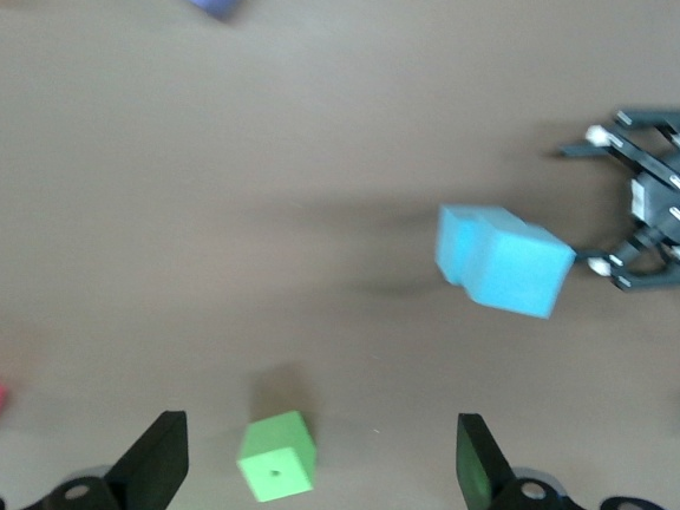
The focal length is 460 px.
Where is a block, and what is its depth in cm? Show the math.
Position in the image: (276, 452)
Opposite edges: (265, 419), (287, 495)
Span in the image = √((287 − 265)² + (495 − 419)²) = 79 px
True span ≈ 8.2 cm
Distance = focal length × true span / span in the image = 460 × 8.2 / 79 = 47.7 cm
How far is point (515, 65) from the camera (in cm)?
41.5
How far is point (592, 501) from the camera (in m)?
0.575
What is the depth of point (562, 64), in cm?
41.6
